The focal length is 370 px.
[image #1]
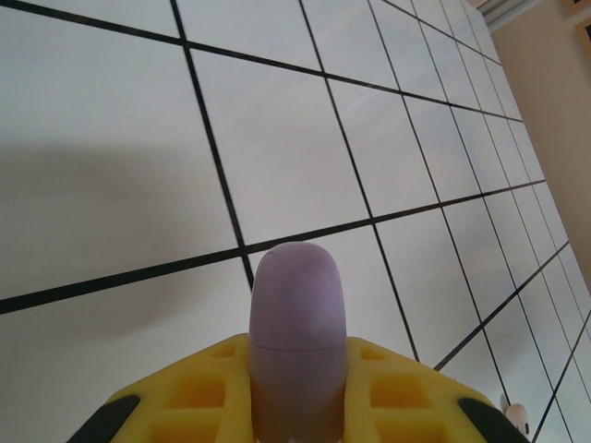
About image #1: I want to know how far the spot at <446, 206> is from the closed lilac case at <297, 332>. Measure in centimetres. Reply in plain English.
In the real scene, the spot at <446, 206> and the closed lilac case at <297, 332> are separated by 27.0 cm, point to point.

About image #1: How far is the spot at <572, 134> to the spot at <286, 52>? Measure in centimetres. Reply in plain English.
Taking depth into account, the spot at <572, 134> and the spot at <286, 52> are 59.9 cm apart.

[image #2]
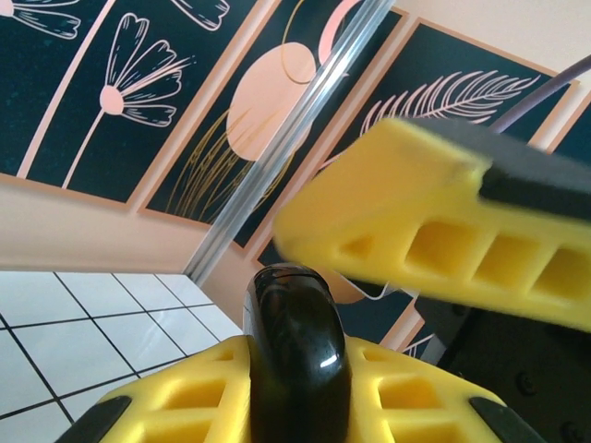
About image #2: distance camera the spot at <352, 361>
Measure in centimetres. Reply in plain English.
The distance from the camera to the spot at <352, 361> is 7.4 cm.

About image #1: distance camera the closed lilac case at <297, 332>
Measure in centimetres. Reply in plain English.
The depth of the closed lilac case at <297, 332> is 6.7 cm.

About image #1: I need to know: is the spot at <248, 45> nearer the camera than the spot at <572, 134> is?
Yes.

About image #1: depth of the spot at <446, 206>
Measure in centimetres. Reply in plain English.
The estimated depth of the spot at <446, 206> from the camera is 30.4 cm.

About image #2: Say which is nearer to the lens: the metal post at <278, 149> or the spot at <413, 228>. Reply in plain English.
Of the metal post at <278, 149> and the spot at <413, 228>, nearest the camera position is the spot at <413, 228>.

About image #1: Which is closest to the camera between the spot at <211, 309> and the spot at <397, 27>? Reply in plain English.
When the spot at <211, 309> and the spot at <397, 27> are compared by distance to the camera, the closer is the spot at <211, 309>.

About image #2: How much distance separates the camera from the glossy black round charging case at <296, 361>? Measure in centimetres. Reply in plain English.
The camera is separated from the glossy black round charging case at <296, 361> by 6.5 cm.

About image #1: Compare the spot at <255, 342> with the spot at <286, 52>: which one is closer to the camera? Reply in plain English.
From the camera's viewpoint, the closer of the spot at <255, 342> and the spot at <286, 52> is the spot at <255, 342>.

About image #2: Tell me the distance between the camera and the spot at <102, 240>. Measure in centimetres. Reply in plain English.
The spot at <102, 240> appears at a camera distance of 58.9 cm.

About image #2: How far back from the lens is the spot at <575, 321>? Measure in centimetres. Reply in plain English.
The spot at <575, 321> sits 6.7 cm from the camera.

